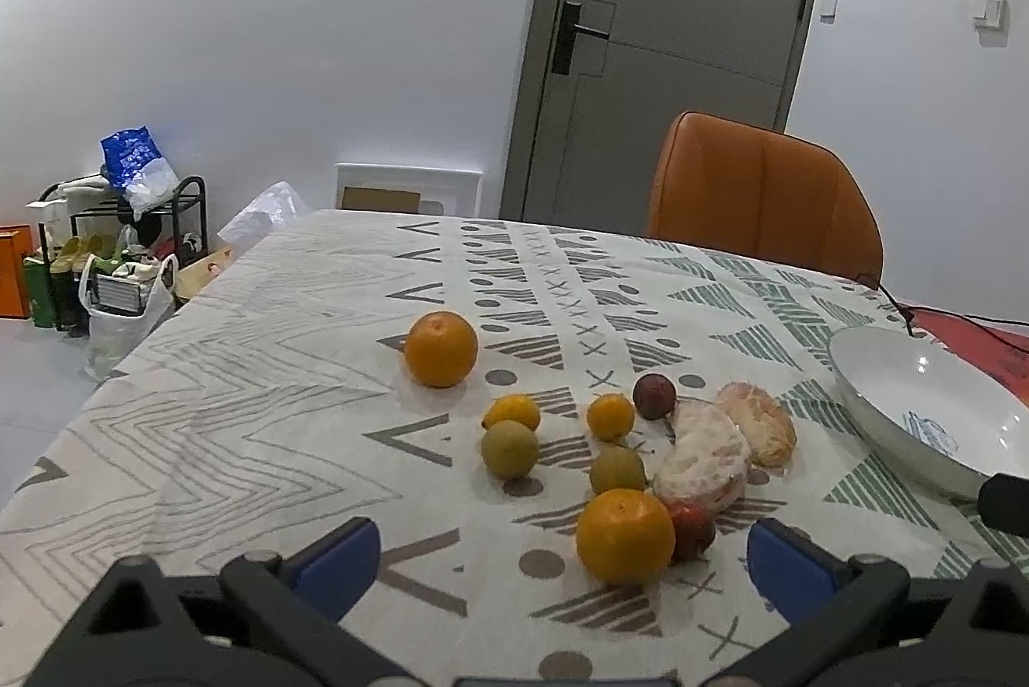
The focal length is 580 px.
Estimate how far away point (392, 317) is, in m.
0.37
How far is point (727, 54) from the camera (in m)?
1.59
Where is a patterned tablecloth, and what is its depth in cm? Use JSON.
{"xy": [261, 396], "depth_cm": 27.8}
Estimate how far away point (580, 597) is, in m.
0.21
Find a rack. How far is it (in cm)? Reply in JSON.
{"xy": [190, 204], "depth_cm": 148.3}
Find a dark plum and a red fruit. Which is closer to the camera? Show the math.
Dark plum: pixel (655, 396), depth: about 32.3 cm
Red fruit: pixel (692, 528), depth: about 23.2 cm
Comparison: 23.2 < 32.3
Closer: red fruit
